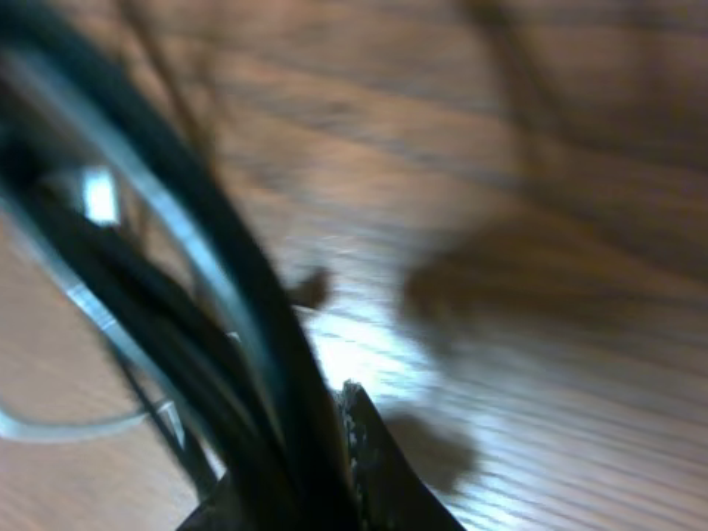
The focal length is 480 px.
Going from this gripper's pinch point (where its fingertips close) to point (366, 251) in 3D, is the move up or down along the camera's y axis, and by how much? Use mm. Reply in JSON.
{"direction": "up", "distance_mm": 38}

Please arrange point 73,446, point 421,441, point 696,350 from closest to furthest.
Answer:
point 696,350
point 421,441
point 73,446

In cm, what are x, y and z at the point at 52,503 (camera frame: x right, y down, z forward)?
(-12.0, 9.5, 17.8)

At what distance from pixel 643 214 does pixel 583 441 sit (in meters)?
0.05

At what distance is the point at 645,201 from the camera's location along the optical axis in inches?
4.26

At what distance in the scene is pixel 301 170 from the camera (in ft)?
0.43

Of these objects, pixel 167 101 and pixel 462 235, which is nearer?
pixel 462 235

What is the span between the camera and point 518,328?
0.12m

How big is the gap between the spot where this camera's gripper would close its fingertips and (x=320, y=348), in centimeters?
4.1

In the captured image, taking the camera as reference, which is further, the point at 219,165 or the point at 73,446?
the point at 73,446

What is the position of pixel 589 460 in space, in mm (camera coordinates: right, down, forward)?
(55, 46, 118)

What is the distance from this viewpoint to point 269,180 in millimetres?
134

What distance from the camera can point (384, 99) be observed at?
122mm

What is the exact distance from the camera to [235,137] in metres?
0.14

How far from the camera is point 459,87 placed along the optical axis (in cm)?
11.6

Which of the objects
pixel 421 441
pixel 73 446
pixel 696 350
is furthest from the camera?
pixel 73 446

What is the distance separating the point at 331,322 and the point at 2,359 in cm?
14.3

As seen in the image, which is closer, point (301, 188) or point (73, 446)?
point (301, 188)

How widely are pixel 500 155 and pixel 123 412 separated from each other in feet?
0.48

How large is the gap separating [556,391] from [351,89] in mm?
90

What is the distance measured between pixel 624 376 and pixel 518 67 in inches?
2.91

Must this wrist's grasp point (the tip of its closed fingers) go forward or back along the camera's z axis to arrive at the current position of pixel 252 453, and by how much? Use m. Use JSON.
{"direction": "back", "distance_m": 0.027}

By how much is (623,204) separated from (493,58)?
0.04m

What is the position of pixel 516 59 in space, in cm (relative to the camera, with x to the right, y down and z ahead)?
(3.7, -4.7, 11.2)

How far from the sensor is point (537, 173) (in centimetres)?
11.4

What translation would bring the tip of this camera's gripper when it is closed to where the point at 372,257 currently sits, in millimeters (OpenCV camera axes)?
(14, -37, 33)

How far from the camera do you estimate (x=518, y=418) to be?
0.398 feet
